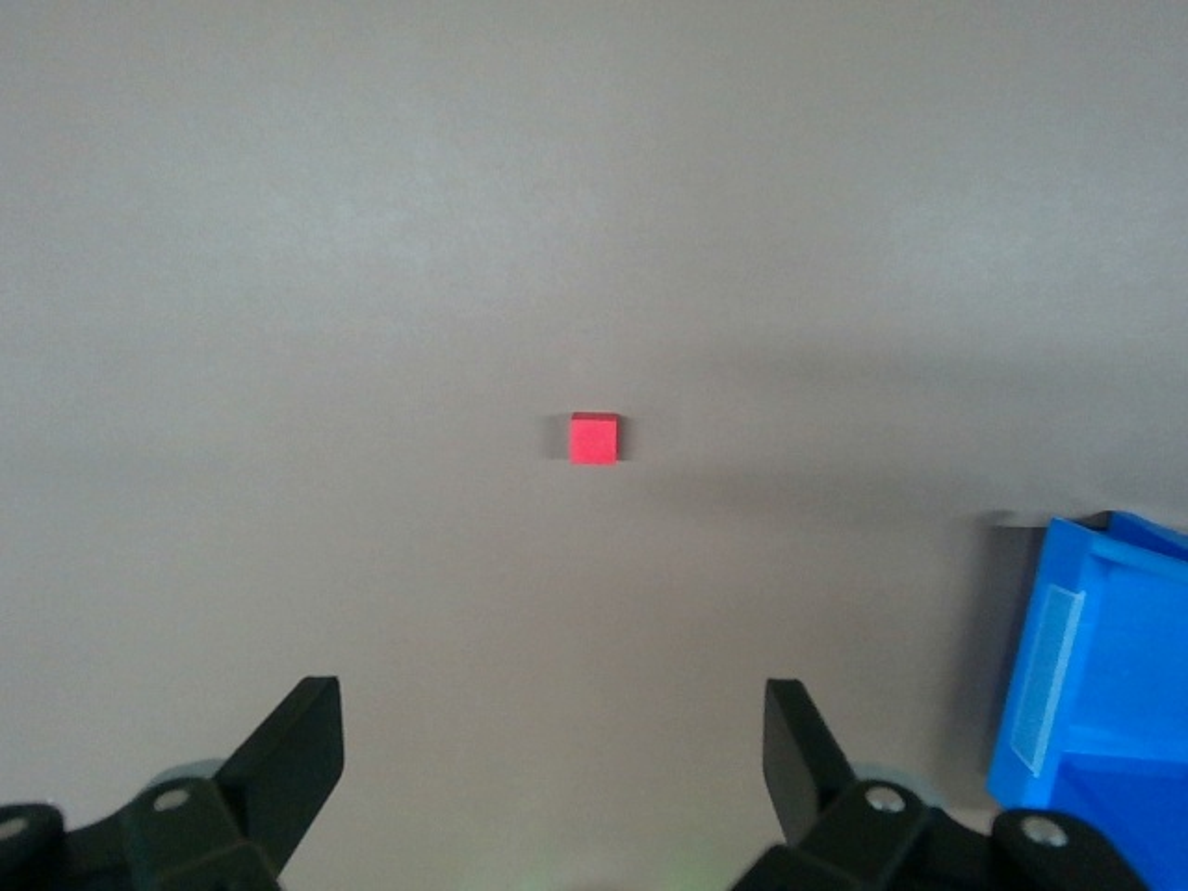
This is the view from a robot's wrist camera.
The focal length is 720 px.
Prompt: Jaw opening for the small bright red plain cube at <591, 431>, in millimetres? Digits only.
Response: 35

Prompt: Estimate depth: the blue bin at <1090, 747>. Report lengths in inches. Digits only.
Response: 24.2

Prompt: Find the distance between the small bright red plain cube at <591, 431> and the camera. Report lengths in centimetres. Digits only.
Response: 55.0

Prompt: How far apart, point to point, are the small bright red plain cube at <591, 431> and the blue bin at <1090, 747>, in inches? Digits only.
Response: 20.2

